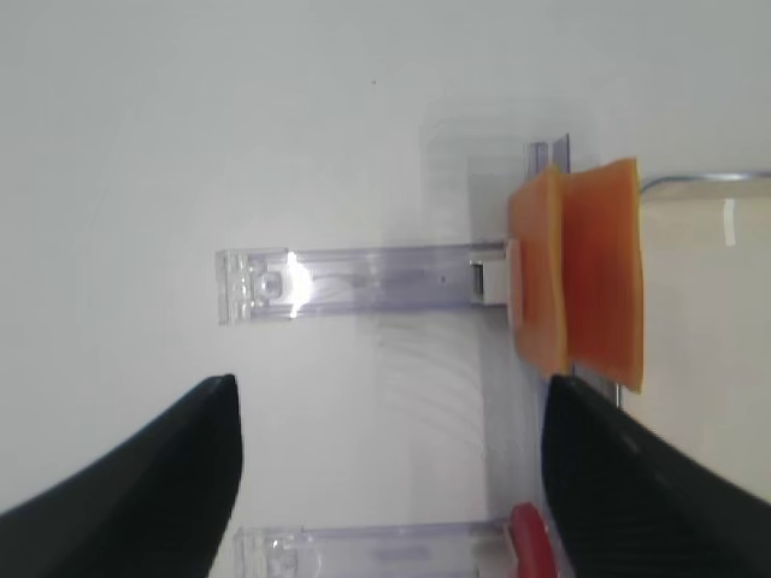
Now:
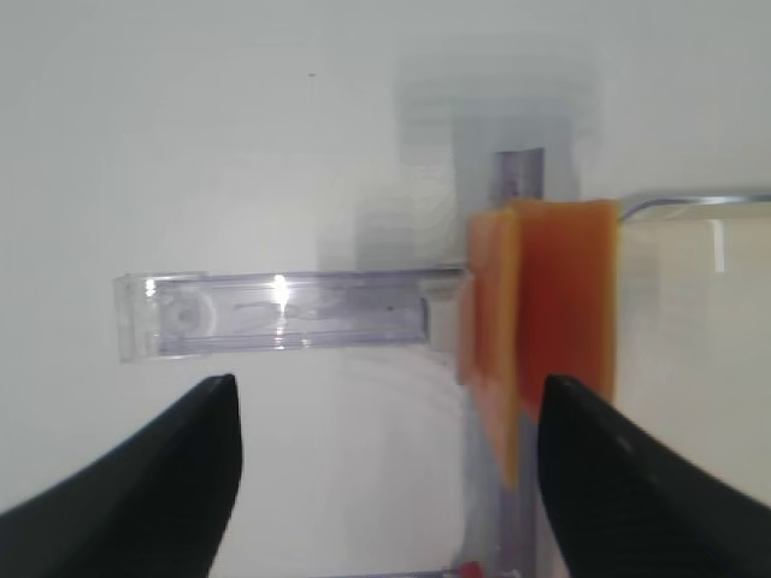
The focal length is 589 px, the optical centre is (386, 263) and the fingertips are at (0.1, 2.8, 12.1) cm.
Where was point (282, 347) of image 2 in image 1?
[353, 312]
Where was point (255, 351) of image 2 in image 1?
[330, 316]
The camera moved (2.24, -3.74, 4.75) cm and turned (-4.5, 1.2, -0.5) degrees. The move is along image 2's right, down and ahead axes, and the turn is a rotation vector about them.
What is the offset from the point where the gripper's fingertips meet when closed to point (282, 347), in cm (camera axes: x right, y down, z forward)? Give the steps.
In image 1: (353, 312)
Lens distortion: small
Without the rotation = (353, 312) rotated by (4.5, -1.2, 0.5) degrees = (341, 265)
Disparity in y = 265 - 347 = -82 px
Pixels from centre = 265 - 263 = 2 px
Depth = (focal length * move down - pixels from centre * move ahead) / disparity = (589 * (-3.74) - 2 * 4.75) / (-82) = (-2202.86 - 9.5) / (-82) = -2212.36 / (-82) = 27.0 cm
Right of the camera = (x - centre x) * depth / focal length = (282 - 386) * 27.0 / 589 = -4.8 cm
Down from the camera = (y - centre y) * depth / focal length = (347 - 263) * 27.0 / 589 = 3.9 cm
From the fingertips = (right, down, depth) - fingertips = (-4.8, 3.9, 27.0) - (0.1, 2.8, 12.1) = (-4.9, 1.1, 14.9) cm
Between the fingers? no
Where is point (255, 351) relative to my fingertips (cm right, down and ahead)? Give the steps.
In image 1: (330, 316)
Lens distortion: small
Without the rotation = (330, 316) rotated by (4.5, -1.2, 0.5) degrees = (318, 269)
Disparity in y = 269 - 351 = -82 px
Pixels from centre = 269 - 263 = 6 px
Depth = (focal length * move down - pixels from centre * move ahead) / disparity = (589 * (-3.74) - 6 * 4.75) / (-82) = (-2202.86 - 28.5) / (-82) = -2231.36 / (-82) = 27.2 cm
Right of the camera = (x - centre x) * depth / focal length = (255 - 386) * 27.2 / 589 = -6.0 cm
Down from the camera = (y - centre y) * depth / focal length = (351 - 263) * 27.2 / 589 = 4.1 cm
From the fingertips = (right, down, depth) - fingertips = (-6.0, 4.1, 27.2) - (0.1, 2.8, 12.1) = (-6.1, 1.3, 15.1) cm
Between the fingers? no
